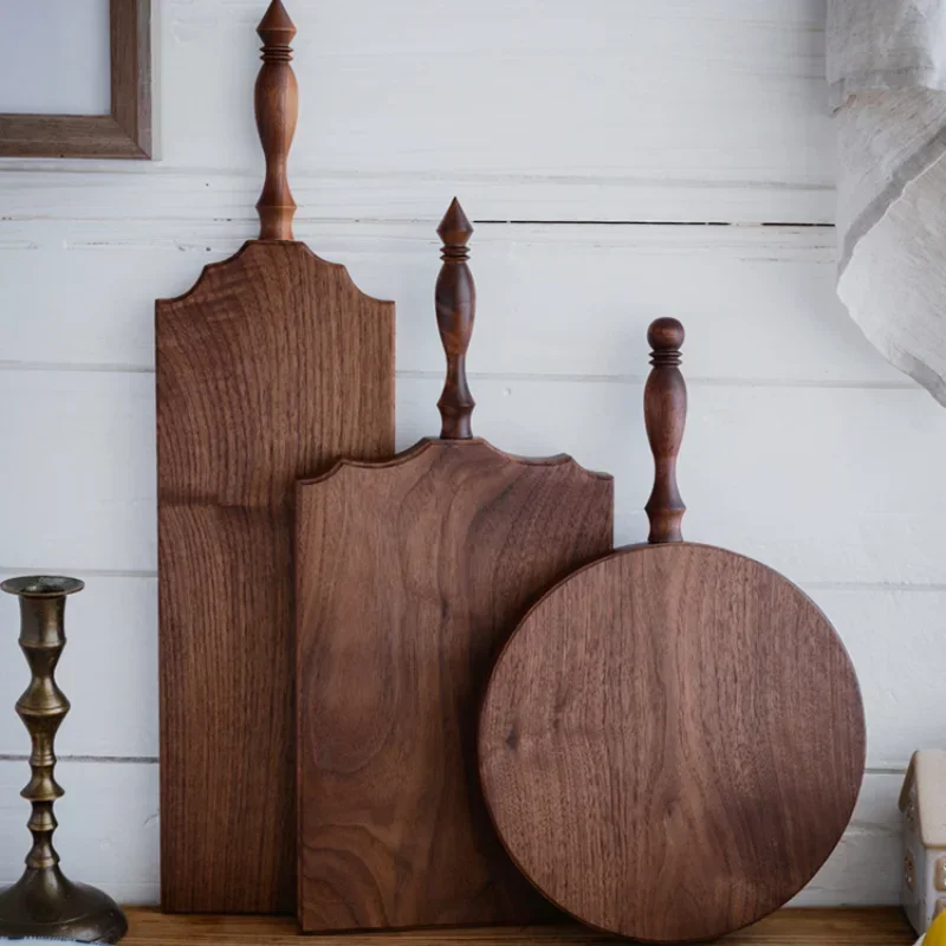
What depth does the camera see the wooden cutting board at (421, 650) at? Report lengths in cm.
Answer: 115.1
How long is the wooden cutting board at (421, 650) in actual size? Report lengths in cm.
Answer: 47.5
